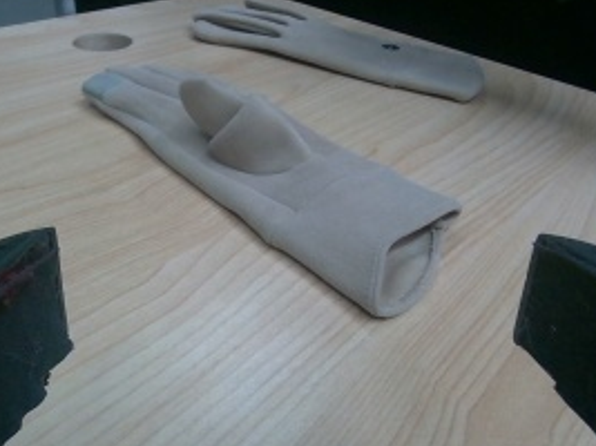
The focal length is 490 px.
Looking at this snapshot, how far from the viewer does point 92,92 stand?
29.3cm

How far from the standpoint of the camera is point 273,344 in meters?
0.172

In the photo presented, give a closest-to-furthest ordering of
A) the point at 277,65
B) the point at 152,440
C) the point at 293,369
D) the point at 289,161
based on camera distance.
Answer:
1. the point at 152,440
2. the point at 293,369
3. the point at 289,161
4. the point at 277,65

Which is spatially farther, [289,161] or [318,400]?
[289,161]

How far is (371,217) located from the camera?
0.736 ft

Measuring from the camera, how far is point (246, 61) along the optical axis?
396mm

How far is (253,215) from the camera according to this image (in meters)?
0.225

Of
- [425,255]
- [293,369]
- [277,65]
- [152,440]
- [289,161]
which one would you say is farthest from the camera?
[277,65]

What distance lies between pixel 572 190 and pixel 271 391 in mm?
218

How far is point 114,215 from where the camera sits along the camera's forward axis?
0.218 meters

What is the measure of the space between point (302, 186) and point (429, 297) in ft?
0.272

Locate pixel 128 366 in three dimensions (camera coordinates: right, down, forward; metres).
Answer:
(-0.057, 0.048, 0.156)

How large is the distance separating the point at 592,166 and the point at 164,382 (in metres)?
0.284

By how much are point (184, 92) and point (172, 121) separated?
0.037 meters

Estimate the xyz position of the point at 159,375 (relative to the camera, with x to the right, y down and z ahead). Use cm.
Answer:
(-4.6, 5.1, 15.5)

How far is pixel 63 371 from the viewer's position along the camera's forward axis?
0.496 feet

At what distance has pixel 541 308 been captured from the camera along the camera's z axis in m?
0.089

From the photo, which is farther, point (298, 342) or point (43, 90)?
point (43, 90)

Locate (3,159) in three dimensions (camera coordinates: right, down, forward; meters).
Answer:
(-0.158, -0.034, 0.244)

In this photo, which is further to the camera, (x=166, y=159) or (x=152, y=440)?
(x=166, y=159)

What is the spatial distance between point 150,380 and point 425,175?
7.50 inches

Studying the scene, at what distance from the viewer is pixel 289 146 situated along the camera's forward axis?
0.812 ft

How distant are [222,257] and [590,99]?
344mm
